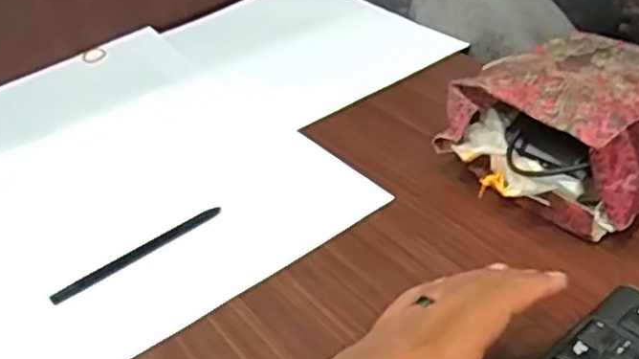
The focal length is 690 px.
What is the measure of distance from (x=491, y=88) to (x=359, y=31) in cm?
41.2

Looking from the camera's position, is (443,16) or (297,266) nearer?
(297,266)

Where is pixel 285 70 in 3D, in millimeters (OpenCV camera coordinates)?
(-42, -140, 881)

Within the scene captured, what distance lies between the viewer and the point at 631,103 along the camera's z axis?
1.481 feet

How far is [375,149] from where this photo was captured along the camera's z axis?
61.9 centimetres

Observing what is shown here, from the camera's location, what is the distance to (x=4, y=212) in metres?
0.79

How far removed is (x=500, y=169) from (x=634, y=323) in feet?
0.48

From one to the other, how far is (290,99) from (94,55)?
24.0cm

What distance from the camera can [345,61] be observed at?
2.910ft

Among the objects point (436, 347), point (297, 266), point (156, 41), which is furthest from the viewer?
point (156, 41)

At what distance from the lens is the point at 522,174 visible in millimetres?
481

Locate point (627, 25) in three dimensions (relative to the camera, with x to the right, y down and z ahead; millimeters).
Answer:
(265, -132, 561)

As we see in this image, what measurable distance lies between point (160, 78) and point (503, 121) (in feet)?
1.52

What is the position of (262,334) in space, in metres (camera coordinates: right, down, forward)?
(-0.037, 0.104, 0.471)

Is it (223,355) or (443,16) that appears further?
(443,16)

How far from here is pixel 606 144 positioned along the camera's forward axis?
17.12 inches

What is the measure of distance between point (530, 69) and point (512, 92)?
0.03 m

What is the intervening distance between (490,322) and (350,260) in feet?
0.61

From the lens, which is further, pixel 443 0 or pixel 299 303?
pixel 443 0

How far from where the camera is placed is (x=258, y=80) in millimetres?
872

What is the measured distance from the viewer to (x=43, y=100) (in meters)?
0.81

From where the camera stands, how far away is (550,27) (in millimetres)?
630

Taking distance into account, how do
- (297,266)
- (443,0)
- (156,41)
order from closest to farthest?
(297,266) < (443,0) < (156,41)
